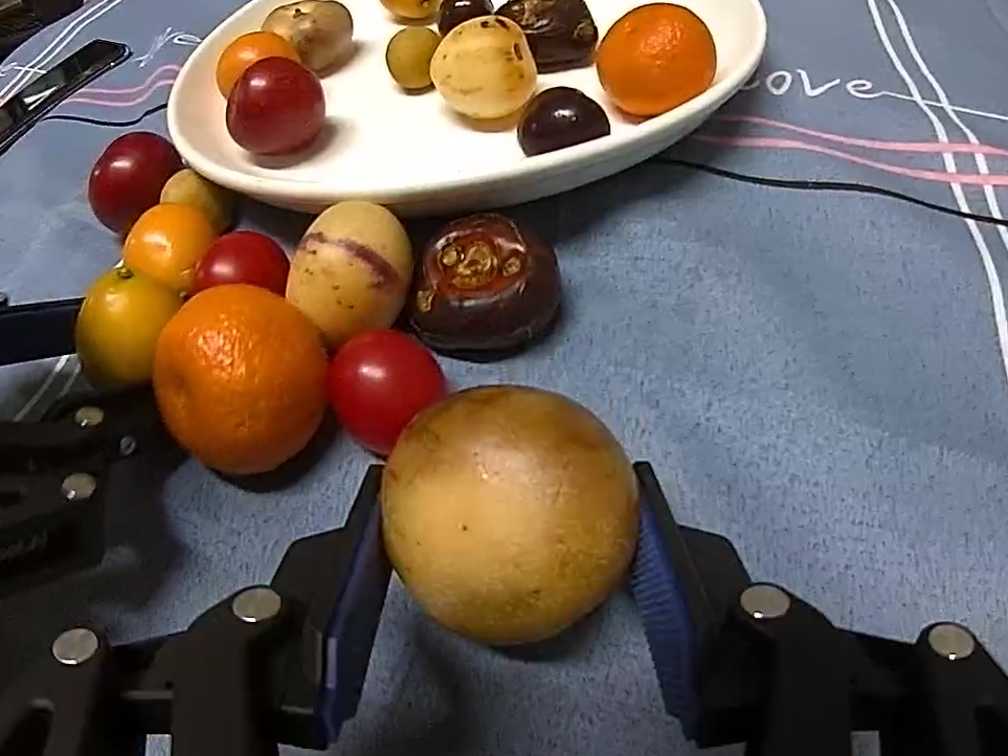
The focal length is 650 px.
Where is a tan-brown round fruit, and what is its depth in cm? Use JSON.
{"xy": [508, 487], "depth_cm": 9.4}
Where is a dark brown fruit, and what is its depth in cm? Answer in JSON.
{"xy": [490, 289], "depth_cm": 16.1}
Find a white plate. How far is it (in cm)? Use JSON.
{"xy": [392, 147], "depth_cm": 23.2}
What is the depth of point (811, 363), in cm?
15.4
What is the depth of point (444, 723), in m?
0.110
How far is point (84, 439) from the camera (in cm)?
11.6
